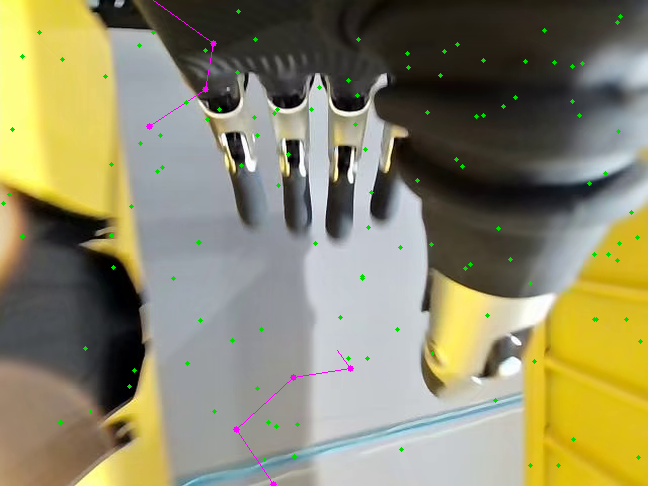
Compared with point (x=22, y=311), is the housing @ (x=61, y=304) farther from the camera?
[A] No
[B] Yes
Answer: B
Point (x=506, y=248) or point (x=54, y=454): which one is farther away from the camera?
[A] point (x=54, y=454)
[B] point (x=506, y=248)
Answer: A
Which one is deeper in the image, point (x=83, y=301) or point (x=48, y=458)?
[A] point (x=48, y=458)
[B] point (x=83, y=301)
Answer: B
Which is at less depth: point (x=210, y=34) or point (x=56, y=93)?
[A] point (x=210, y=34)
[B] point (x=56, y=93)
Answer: A
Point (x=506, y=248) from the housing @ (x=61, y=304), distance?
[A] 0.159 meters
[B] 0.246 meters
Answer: B
